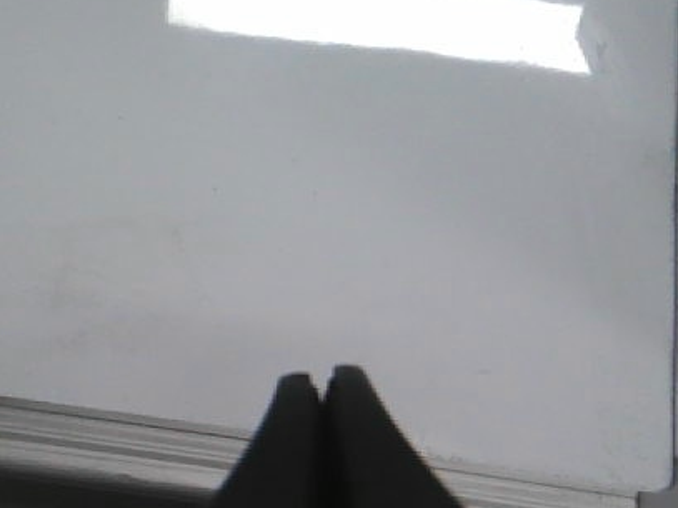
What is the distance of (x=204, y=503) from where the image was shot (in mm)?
233

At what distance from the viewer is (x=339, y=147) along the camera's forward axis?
261mm

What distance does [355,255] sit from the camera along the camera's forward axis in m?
0.25

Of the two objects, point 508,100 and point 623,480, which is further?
point 508,100

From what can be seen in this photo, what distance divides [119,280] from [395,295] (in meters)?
0.08

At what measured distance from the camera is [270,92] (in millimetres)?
264

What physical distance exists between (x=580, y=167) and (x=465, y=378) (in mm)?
78

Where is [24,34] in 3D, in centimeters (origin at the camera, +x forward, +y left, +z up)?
(26.3, 10.3, 7.2)

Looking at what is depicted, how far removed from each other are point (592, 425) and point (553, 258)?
50 millimetres

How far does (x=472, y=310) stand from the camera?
24.9 cm

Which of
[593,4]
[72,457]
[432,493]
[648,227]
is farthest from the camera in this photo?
[593,4]

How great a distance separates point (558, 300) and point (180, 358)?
0.377 feet

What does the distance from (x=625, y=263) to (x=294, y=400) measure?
0.18 m

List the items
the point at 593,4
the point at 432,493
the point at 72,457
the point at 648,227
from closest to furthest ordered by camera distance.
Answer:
the point at 432,493, the point at 72,457, the point at 648,227, the point at 593,4

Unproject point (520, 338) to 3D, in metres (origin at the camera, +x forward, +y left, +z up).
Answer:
(0.247, -0.054, -0.025)

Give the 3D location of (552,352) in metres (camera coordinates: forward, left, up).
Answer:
(0.246, -0.063, -0.029)

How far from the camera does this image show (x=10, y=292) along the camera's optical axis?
0.24m

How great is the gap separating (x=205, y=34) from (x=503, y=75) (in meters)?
0.10

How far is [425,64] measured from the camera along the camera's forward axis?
0.27 meters

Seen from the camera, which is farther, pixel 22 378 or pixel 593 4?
pixel 593 4

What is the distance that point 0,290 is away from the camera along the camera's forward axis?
0.24 metres

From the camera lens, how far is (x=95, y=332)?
9.57 inches

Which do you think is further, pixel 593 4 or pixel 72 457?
pixel 593 4
